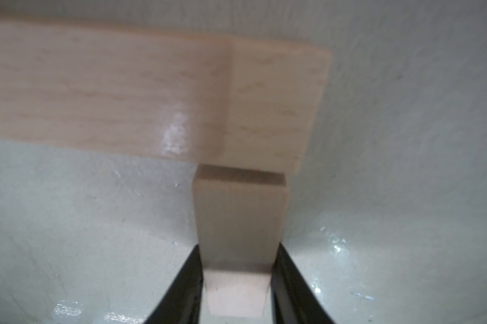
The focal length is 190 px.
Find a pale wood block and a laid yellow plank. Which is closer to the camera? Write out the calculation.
Pale wood block: at (238, 272), depth ≈ 8.3 cm
Laid yellow plank: at (196, 98), depth ≈ 4.5 cm
Comparison: 4.5 < 8.3
Answer: laid yellow plank
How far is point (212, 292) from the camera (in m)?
0.092
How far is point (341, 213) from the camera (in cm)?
8.0
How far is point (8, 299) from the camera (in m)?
0.161
